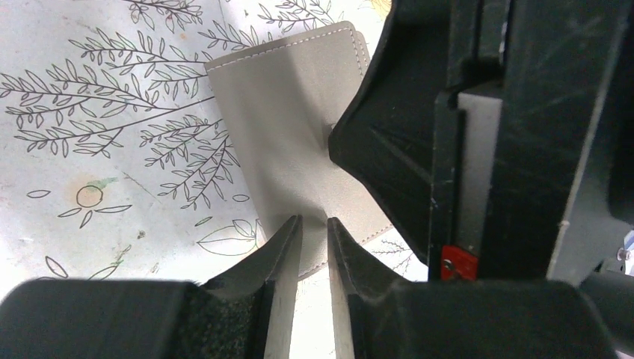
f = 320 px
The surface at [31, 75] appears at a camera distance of 11 centimeters.
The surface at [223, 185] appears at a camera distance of 14 centimeters.
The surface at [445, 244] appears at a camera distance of 6 centimeters.
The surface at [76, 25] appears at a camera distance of 11 centimeters.
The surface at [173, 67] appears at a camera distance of 13 centimeters.
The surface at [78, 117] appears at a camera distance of 11 centimeters.
